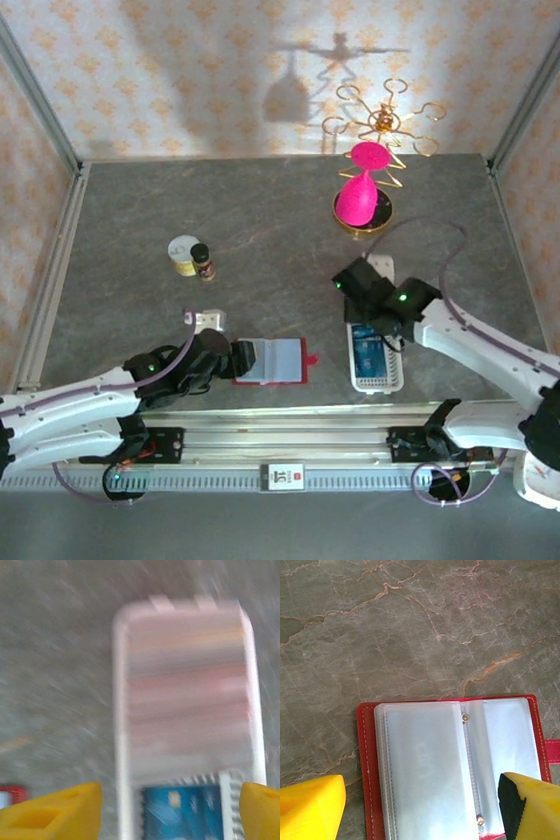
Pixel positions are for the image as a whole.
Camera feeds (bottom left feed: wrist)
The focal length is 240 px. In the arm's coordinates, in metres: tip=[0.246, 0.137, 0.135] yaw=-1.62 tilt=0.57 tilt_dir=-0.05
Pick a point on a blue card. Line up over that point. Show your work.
Blue card: at (181, 816)
Spot straight below the gripper: (172, 768)
Error right in the picture ≈ 0.008 m
Error up in the picture ≈ -0.050 m
Picture right, in the arm's axes = (cos(yaw), sin(yaw)) = (cos(-1.62), sin(-1.62)) = (-0.049, -0.999)
Picture up, in the arm's axes = (-sin(yaw), cos(yaw)) = (0.999, -0.049)
Move = error right × picture right + error up × picture up = 0.008 × (-0.049, -0.999) + (-0.050) × (0.999, -0.049) = (-0.050, -0.006) m
New position = tip + move = (0.246, 0.137) + (-0.050, -0.006) = (0.196, 0.131) m
Length of the move = √((-0.050)² + (-0.006)²) = 0.050 m
Lined up before moving (within 0.02 m)? 0.050 ≥ 0.02, so no
